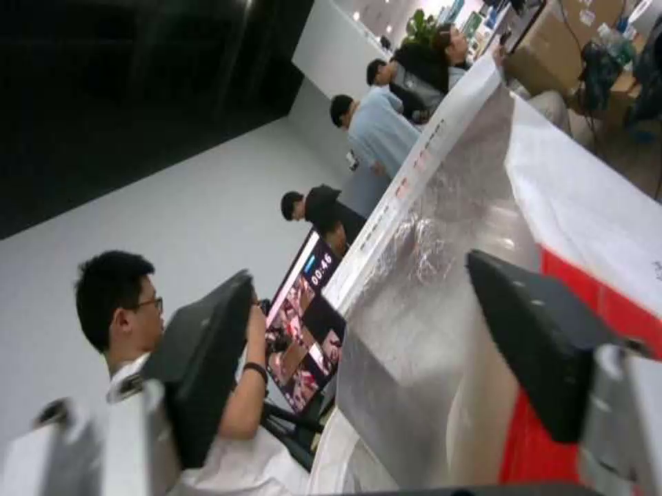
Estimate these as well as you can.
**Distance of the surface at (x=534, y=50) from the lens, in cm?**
roughly 179cm

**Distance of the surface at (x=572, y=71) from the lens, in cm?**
roughly 175cm

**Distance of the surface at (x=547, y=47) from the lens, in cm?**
roughly 178cm

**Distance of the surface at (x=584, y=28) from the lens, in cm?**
roughly 175cm

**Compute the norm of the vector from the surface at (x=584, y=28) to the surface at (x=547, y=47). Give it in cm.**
roughly 19cm

